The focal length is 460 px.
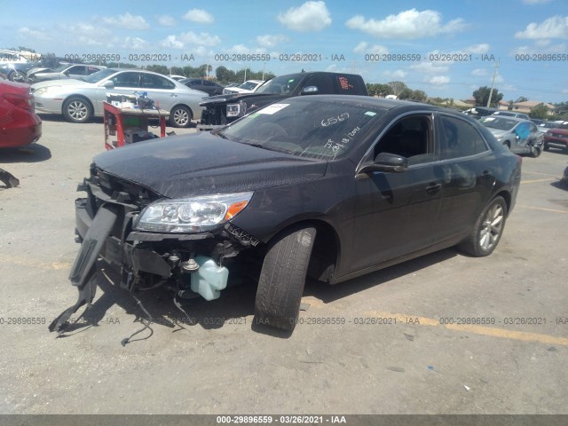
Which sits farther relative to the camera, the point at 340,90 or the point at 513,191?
the point at 340,90

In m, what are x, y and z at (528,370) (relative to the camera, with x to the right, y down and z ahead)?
(1.75, 1.13, 3.27)

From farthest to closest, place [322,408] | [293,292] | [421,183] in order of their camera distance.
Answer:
[421,183], [293,292], [322,408]

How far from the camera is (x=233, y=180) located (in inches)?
122

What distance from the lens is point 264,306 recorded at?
3.23 metres

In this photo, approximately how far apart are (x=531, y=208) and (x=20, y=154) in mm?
9487

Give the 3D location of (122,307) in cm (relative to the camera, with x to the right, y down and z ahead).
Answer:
(-124, 73, 353)

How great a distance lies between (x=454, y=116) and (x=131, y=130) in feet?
16.5

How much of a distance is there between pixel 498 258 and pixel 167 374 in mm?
4289

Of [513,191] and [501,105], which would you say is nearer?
[513,191]

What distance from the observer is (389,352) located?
3.33 m

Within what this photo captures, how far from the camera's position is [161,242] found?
9.75ft

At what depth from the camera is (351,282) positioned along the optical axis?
440cm

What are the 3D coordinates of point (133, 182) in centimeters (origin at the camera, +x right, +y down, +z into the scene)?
(-103, -21, 313)

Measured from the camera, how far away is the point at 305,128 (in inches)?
162

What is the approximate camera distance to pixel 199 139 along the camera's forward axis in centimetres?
425

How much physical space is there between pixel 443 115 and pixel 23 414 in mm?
4228

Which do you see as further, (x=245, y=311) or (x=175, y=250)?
(x=245, y=311)

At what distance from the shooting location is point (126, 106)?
793cm

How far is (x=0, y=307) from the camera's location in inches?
133

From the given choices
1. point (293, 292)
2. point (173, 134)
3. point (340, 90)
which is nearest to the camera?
point (293, 292)

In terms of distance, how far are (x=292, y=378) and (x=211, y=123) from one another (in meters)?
8.19

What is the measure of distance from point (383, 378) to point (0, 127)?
6.89 metres
